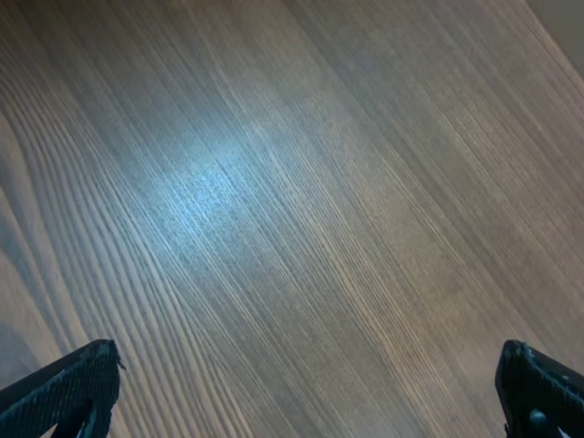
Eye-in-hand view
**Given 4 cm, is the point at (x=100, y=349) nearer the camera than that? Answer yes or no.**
no

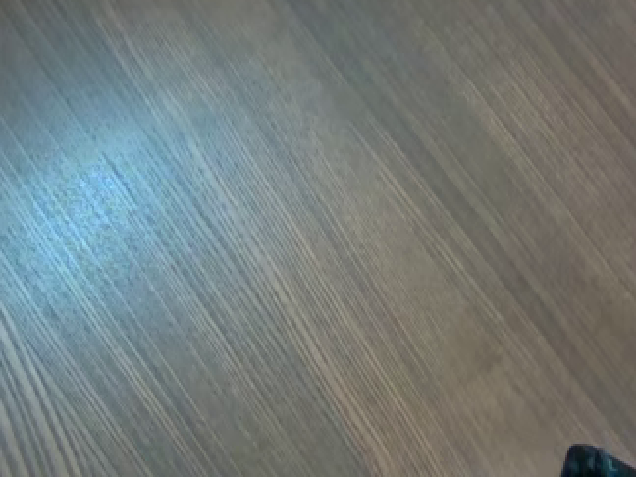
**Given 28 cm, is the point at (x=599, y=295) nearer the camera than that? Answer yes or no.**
no

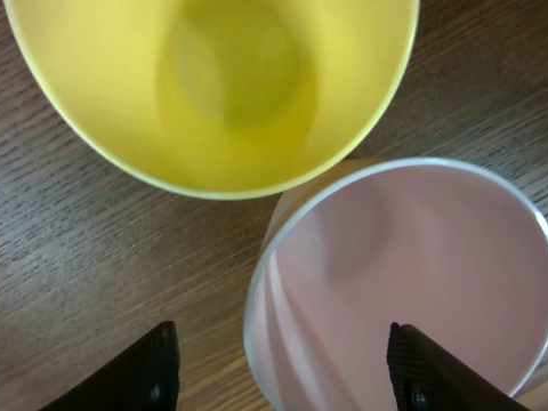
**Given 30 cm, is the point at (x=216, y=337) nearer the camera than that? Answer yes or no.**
yes

